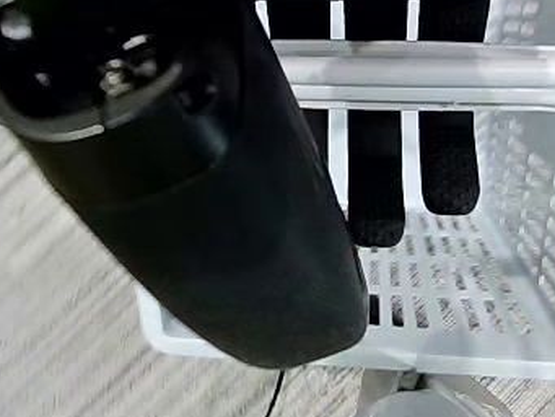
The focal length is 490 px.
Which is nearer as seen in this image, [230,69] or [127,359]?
[230,69]

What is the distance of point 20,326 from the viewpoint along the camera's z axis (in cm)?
72.8

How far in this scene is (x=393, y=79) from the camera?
10.6 centimetres

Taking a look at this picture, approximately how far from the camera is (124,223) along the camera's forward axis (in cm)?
6.4

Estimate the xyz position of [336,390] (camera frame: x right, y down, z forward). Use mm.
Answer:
(75, 222, 632)

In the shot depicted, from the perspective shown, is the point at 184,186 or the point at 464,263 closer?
the point at 184,186

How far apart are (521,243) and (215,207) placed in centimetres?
30.6

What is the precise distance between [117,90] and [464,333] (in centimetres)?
27.0

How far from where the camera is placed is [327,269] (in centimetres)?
8.3

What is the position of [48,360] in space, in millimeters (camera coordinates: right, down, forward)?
(-297, 196, 716)

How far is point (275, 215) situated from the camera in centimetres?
6.9

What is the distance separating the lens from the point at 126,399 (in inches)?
27.19

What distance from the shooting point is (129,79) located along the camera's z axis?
5.4 cm

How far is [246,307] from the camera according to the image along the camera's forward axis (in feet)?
0.264

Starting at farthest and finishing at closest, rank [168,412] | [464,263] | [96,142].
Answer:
1. [168,412]
2. [464,263]
3. [96,142]

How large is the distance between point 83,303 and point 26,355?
10.0cm

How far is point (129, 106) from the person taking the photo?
53 millimetres

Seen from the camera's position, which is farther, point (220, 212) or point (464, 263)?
point (464, 263)

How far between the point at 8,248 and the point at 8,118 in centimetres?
76.3

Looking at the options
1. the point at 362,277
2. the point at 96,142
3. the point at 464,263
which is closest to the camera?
the point at 96,142

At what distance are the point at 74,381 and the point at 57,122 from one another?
0.730m

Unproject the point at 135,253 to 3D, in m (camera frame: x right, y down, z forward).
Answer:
(-0.018, 0.006, 0.069)

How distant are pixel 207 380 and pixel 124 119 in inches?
25.96
